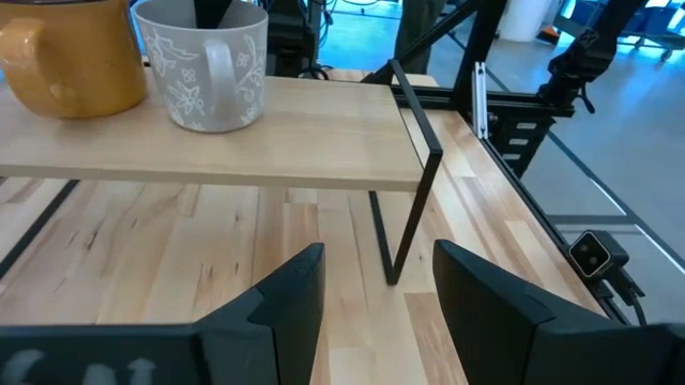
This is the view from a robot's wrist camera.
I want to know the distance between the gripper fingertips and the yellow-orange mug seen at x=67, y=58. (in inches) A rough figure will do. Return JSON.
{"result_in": 12}
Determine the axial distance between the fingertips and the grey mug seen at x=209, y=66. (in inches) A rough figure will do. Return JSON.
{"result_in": 7}
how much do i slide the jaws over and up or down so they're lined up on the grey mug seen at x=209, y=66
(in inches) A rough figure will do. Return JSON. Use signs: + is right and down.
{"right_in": -4, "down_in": -2}
